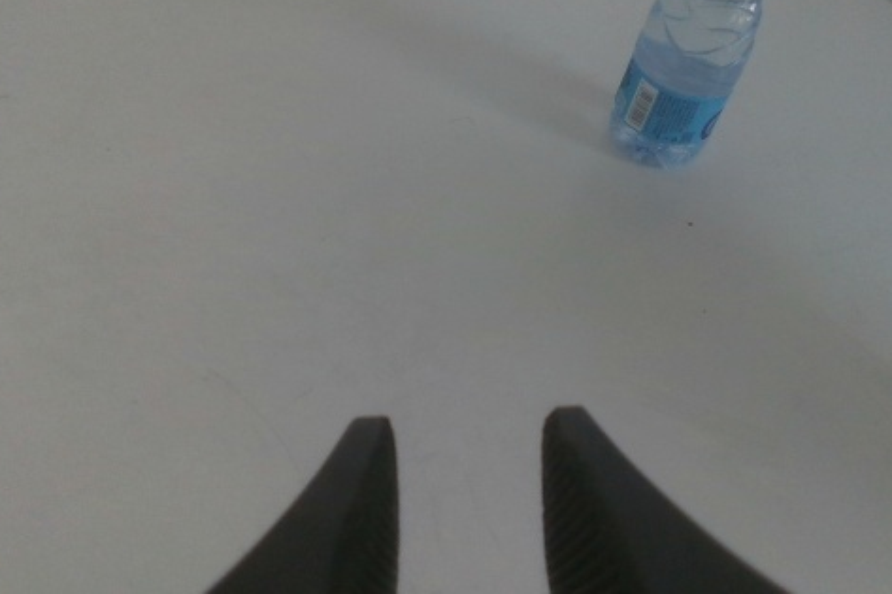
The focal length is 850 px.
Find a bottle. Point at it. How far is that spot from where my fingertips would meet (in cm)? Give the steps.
Where the fingertips would meet: pixel (489, 463), depth ≈ 11.9 cm
Bottle: pixel (704, 19), depth ≈ 47.1 cm
Forward = object depth - fingertip depth = 47.1 - 11.9 = 35.2 cm
Right of the fingertips ≈ 12.9 cm
Down from the fingertips ≈ -16.0 cm
Distance = sqrt(forward^2 + right^2 + down^2) = sqrt(35.2^2 + 12.9^2 + (-16.0)^2) = 40.8 cm
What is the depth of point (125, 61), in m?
0.524
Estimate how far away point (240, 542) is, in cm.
34.1
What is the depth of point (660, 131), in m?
0.524
